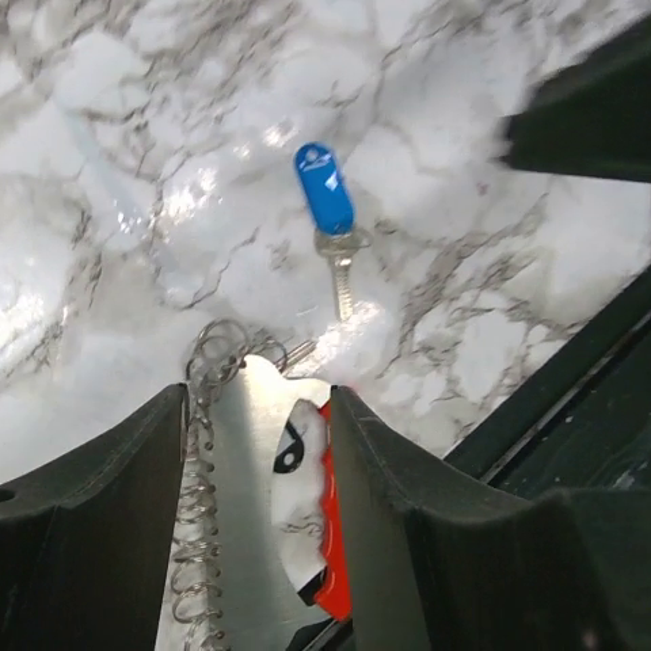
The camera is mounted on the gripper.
1. A scan reads the image's pixels row by row starting from the top. Which does it reach first, the blue plastic tag at (x=328, y=202) or the red clip?
the blue plastic tag
2. If you rotated this photo by 180 degrees, would the blue plastic tag at (x=328, y=202) be the higher of the two, compared with the red clip?
no
